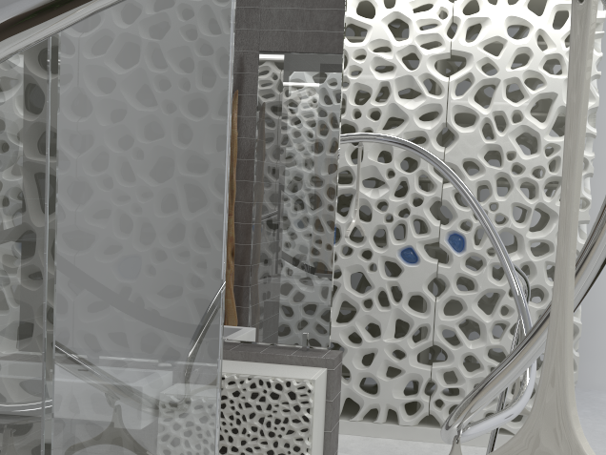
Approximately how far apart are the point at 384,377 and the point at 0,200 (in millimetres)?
4852

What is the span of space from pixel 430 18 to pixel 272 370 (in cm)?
320

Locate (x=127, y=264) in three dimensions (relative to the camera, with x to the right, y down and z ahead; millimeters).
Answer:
(-304, 66, 1501)

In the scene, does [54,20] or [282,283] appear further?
[282,283]

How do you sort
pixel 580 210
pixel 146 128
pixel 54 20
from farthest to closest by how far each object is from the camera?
pixel 580 210 → pixel 146 128 → pixel 54 20

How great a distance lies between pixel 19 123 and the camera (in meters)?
1.27

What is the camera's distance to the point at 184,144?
1741mm

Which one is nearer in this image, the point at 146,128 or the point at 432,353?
the point at 146,128

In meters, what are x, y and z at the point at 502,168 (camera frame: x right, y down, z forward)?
(1.35, -0.40, 5.65)

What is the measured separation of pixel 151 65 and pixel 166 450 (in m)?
0.76

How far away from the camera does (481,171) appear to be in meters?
5.71

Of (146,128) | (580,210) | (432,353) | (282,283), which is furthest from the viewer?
(432,353)

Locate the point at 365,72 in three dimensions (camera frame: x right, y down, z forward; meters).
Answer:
(0.43, -1.05, 5.84)

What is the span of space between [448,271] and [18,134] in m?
4.71

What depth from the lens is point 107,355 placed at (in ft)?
4.72

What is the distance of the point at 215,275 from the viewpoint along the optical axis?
6.46 feet

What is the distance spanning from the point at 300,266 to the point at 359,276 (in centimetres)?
456

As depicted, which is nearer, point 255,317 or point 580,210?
point 255,317

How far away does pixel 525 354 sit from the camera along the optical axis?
6.69 feet

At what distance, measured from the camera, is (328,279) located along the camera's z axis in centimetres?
364

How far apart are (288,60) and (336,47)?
0.22 m

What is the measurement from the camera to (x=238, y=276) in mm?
3733

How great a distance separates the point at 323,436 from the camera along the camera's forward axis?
3.53 metres
